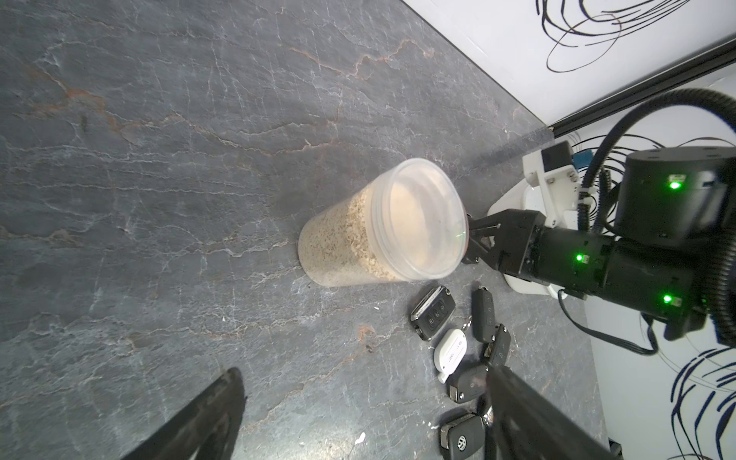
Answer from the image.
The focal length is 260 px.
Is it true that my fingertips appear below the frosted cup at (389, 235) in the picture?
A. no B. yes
B.

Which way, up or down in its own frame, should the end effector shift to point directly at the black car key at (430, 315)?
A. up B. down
B.

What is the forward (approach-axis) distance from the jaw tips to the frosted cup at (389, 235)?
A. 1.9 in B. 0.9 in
A.

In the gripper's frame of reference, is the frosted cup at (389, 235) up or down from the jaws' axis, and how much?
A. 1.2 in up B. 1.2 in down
A.

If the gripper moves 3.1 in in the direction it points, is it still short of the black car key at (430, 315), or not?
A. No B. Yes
B.

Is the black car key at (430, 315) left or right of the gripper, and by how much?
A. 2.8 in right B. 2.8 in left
A.

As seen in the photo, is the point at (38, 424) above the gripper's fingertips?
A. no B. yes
A.

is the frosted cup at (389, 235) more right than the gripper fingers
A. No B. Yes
B.

